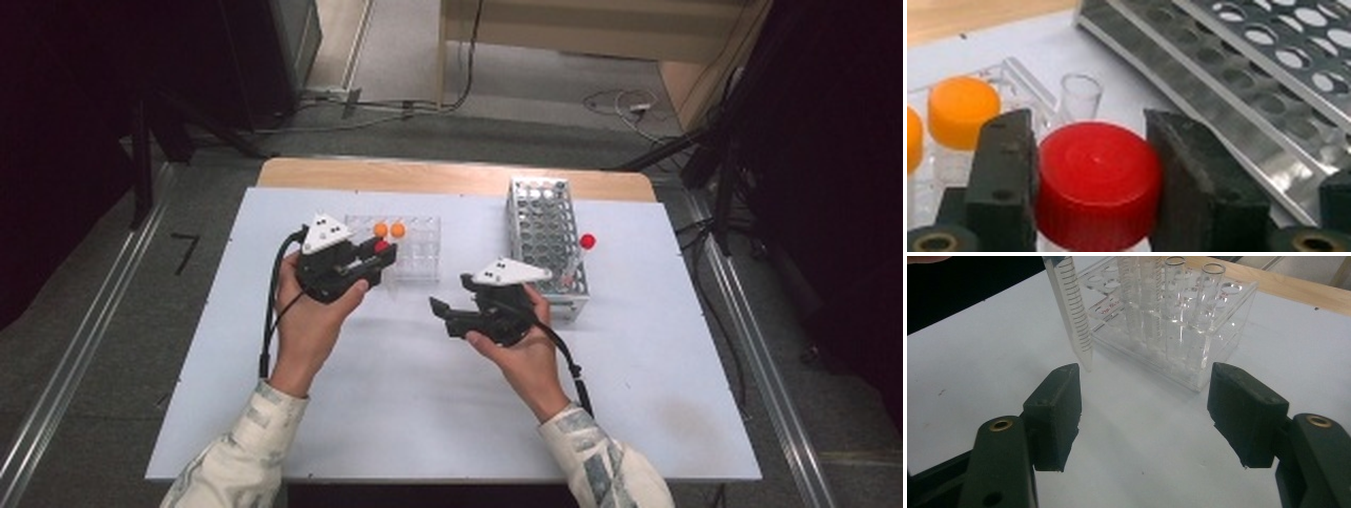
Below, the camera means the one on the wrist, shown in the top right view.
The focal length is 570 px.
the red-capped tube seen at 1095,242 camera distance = 9 centimetres
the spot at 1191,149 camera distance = 10 centimetres
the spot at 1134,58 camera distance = 38 centimetres
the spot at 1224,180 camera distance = 9 centimetres
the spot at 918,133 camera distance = 14 centimetres
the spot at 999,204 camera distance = 7 centimetres
